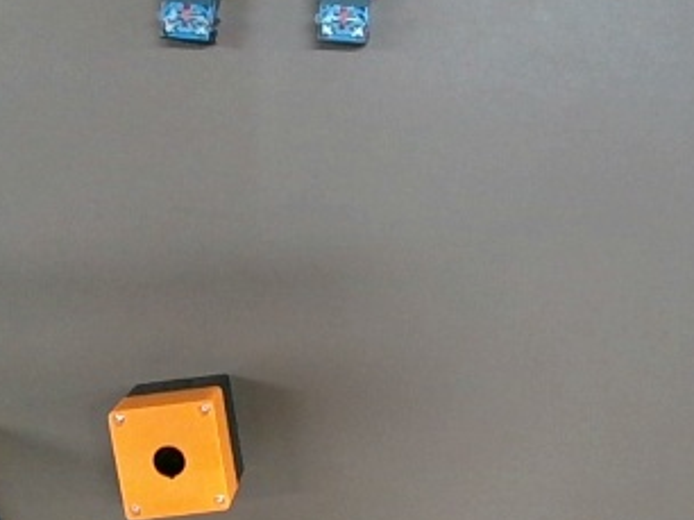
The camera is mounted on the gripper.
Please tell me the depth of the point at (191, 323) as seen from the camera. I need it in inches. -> 25.6in
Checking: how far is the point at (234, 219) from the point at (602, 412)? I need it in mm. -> 306mm
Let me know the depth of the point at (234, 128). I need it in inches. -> 24.7in
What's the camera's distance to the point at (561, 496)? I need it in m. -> 0.660m
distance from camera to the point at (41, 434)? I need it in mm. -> 670mm
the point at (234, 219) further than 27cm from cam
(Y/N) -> Y
